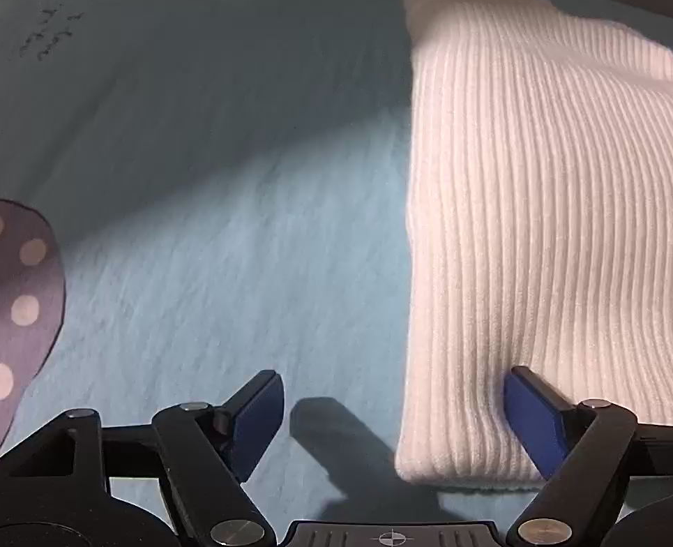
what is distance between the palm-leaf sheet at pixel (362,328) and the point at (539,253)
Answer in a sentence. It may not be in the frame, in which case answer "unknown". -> unknown
What's the distance from my viewpoint to the point at (502,212)? Tell me briefly. -> 16.4 cm, roughly.
At which pixel can you see the light blue sheet, and how far away, in cm? It may not be in the frame, in which case answer "unknown". -> (194,130), 25.2 cm
Where along the depth axis is the white ribbed knit garment at pixel (584,227), counting from the camera? Answer in a sentence. It may not be in the frame, in which case answer "unknown". -> That's 15.8 cm.
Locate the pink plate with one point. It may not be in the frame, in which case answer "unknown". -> unknown
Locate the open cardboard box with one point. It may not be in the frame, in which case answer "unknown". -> unknown
What distance is there between the point at (555,421) and the point at (462,93)? Answer in a sentence. -> I'd say 13.5 cm.
